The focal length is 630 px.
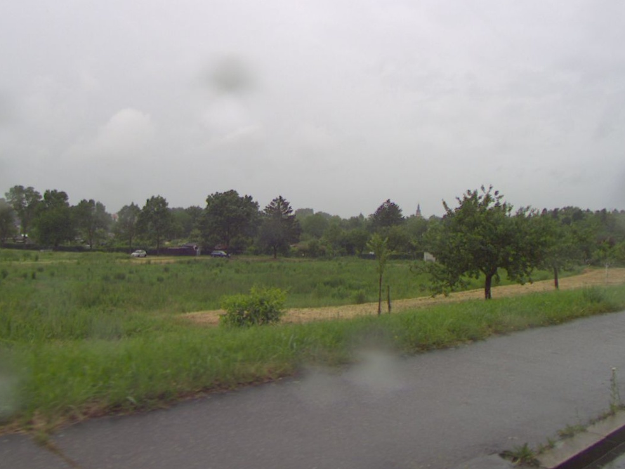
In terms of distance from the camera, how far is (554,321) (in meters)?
10.2

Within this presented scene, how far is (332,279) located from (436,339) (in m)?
50.7

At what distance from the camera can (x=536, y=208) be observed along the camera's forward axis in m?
36.9

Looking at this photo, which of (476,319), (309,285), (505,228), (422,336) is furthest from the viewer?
(309,285)

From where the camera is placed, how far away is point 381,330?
7.82 m

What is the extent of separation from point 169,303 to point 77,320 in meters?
9.06

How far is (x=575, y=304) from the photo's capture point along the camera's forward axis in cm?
1161

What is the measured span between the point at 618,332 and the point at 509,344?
257 centimetres

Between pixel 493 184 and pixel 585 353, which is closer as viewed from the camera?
pixel 585 353

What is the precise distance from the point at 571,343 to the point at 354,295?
125 feet

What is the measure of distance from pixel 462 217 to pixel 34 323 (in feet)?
80.1

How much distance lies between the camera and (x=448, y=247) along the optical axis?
120ft

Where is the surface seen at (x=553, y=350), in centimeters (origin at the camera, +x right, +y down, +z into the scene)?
(271, 129, 786)

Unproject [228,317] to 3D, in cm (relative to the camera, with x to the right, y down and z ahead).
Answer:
(-202, 191, 1496)

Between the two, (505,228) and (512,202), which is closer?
(505,228)

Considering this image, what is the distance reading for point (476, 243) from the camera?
36.4 metres

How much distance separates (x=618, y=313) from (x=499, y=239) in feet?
81.4

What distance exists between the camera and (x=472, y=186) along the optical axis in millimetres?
37495

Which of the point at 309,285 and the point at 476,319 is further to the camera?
the point at 309,285

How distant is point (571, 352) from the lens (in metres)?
7.93

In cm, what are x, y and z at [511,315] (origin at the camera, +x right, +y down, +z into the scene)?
(281, 113, 975)

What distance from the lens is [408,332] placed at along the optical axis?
766 centimetres

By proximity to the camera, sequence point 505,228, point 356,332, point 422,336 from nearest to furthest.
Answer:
point 356,332 → point 422,336 → point 505,228
